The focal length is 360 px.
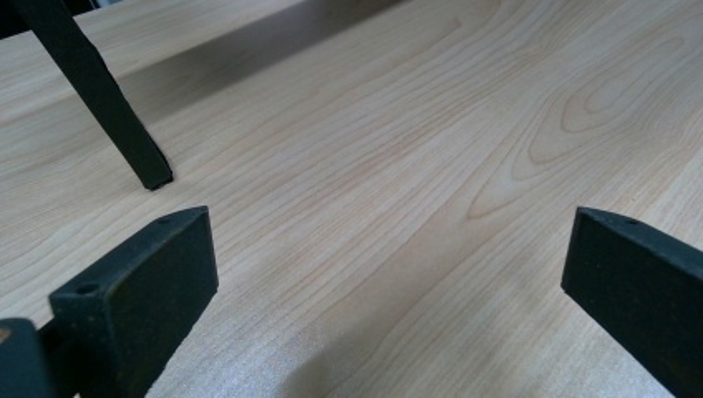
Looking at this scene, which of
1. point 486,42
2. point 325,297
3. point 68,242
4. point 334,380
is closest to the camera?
point 334,380

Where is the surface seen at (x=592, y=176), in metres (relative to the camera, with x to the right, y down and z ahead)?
(0.159, -0.015, 0.236)

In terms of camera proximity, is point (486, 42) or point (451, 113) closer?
point (451, 113)

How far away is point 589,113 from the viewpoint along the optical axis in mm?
276

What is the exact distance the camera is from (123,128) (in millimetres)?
233

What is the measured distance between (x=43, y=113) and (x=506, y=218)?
41.6cm

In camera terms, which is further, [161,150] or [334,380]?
[161,150]

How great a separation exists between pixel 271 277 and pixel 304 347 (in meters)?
0.047

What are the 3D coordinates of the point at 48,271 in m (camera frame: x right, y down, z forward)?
(-0.186, 0.044, 0.219)

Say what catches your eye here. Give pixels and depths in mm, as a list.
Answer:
- tabletop (373, 166): 262 mm
- shelf leg (106, 106): 222 mm

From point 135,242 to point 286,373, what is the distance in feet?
0.412

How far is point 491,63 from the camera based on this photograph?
33.4cm

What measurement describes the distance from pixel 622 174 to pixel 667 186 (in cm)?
2.4

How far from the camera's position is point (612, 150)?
250mm

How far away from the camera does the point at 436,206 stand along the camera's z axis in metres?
0.233

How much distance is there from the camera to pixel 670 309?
0.067 m

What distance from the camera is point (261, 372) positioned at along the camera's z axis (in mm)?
174

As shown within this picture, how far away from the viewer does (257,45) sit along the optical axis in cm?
41.0
